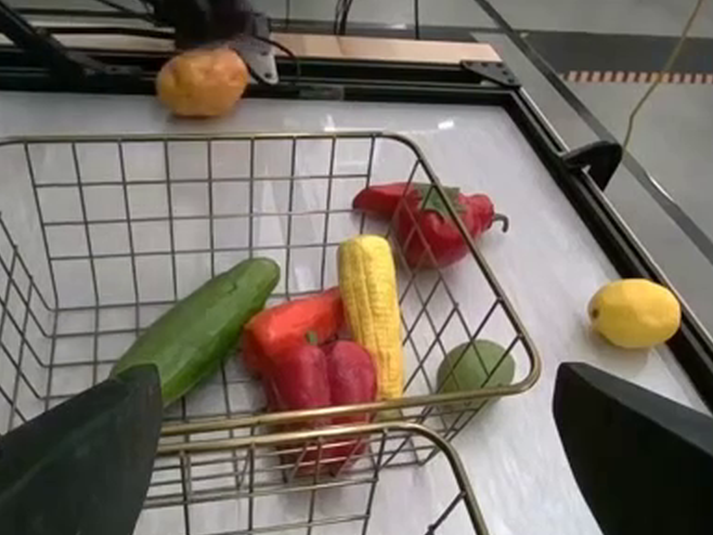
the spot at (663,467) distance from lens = 8 centimeters
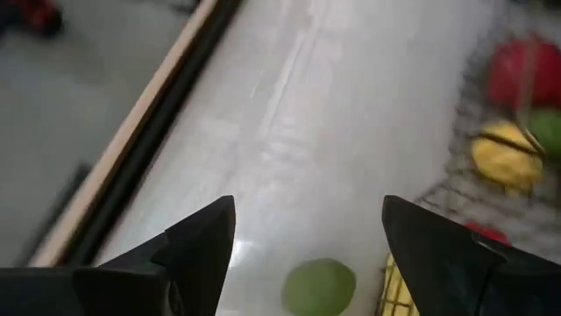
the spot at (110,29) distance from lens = 139 centimeters
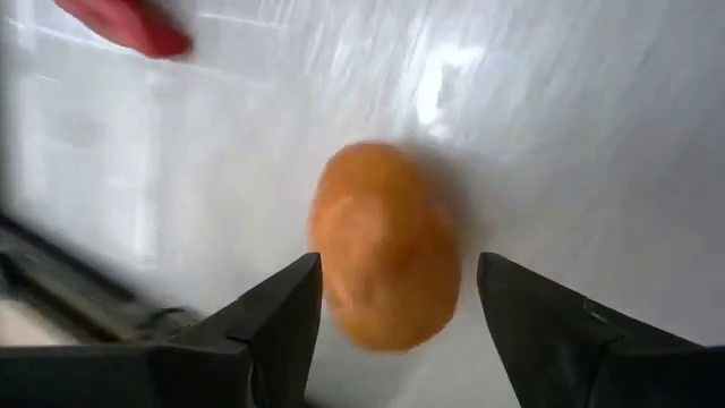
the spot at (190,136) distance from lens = 25 centimeters
